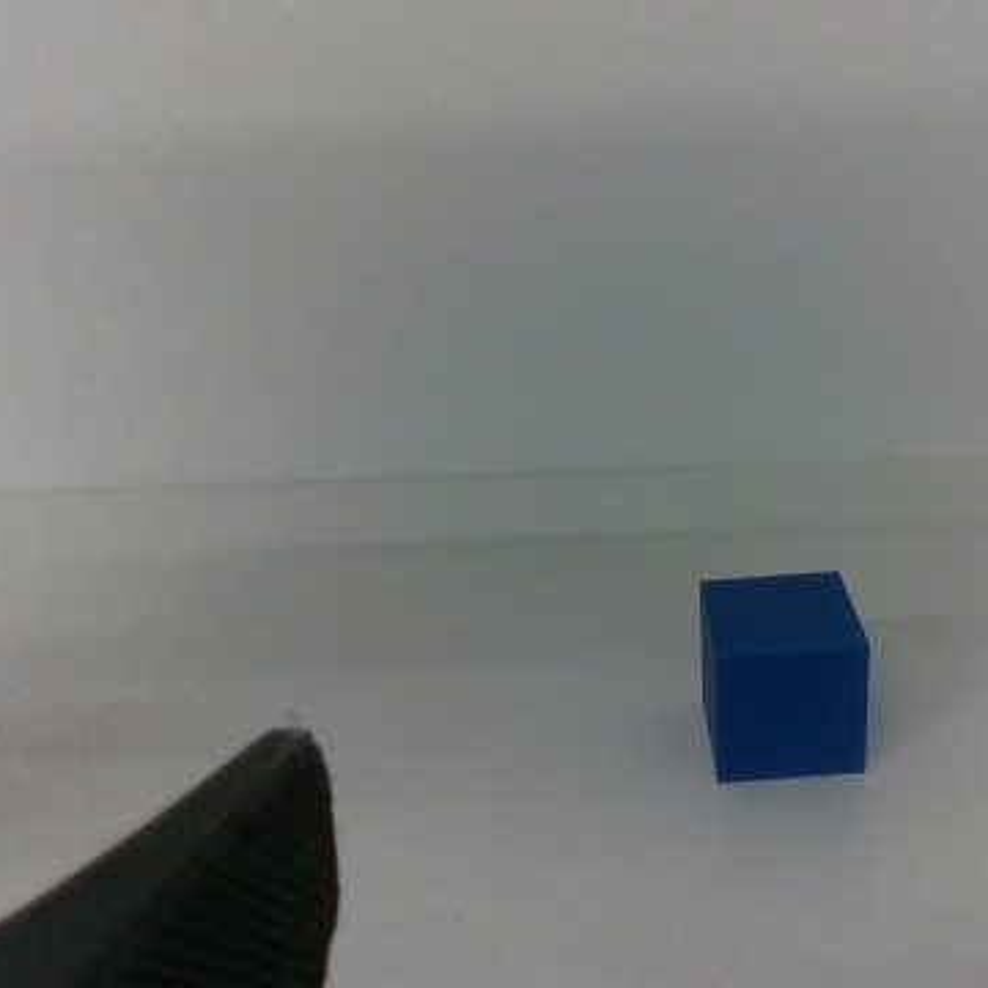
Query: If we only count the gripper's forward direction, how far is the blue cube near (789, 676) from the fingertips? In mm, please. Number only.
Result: 250
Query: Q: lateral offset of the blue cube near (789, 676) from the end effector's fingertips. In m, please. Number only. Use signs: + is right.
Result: +0.038
